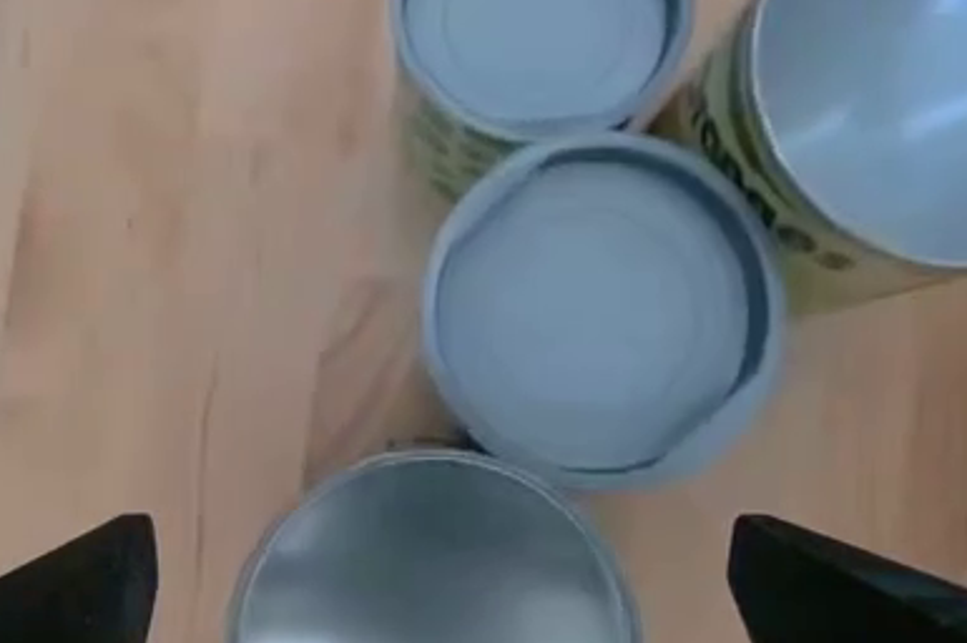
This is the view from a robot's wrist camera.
Q: depth from camera for the grey-blue-topped can located at (x=599, y=305)
A: 15.0 cm
Q: What's the depth of the silver-topped can located at (x=430, y=636) in this frame?
A: 13.1 cm
Q: Would you mind estimating how wide the grey-blue-topped can located at (x=599, y=305) is?
A: 6.3 cm
Q: Distance of the grey-blue-topped can located at (x=599, y=305) relative to the silver-topped can located at (x=430, y=636)?
A: 6.7 cm
